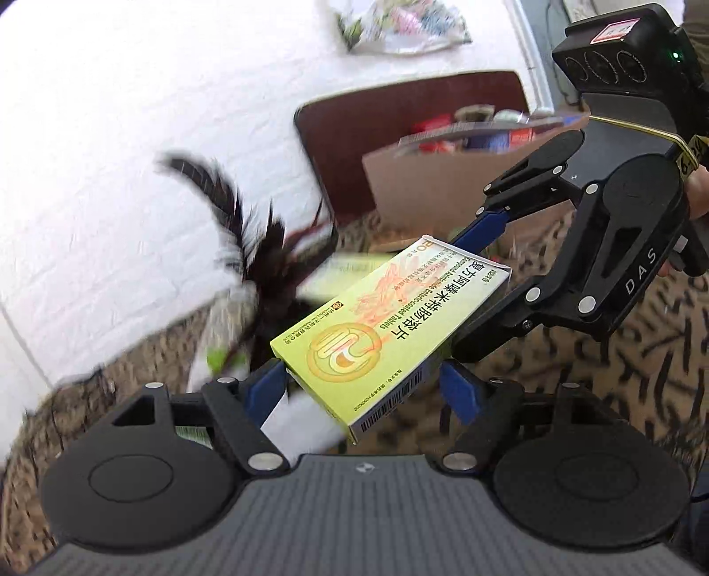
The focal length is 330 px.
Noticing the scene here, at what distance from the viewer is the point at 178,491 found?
1.83 inches

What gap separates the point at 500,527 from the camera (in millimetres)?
40

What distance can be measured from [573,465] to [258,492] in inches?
2.46

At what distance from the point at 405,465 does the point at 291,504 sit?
2.4 cm

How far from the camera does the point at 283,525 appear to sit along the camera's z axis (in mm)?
43

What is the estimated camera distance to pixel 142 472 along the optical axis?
49mm

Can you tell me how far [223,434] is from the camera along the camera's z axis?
0.07 metres

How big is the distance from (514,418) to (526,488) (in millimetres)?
33

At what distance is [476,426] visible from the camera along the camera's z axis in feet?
0.24

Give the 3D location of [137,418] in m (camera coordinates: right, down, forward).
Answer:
(-0.065, 0.037, 0.077)

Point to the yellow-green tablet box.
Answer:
(390, 328)

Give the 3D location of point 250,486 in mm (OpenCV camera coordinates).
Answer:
(-20, 36, 53)

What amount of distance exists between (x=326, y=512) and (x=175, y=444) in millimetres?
38

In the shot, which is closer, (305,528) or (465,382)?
(305,528)

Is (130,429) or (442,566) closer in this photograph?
(442,566)

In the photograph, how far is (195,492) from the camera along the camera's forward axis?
0.05m

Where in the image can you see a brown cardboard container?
(443,186)

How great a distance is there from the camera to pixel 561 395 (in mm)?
83

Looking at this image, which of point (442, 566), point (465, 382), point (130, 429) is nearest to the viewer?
point (442, 566)
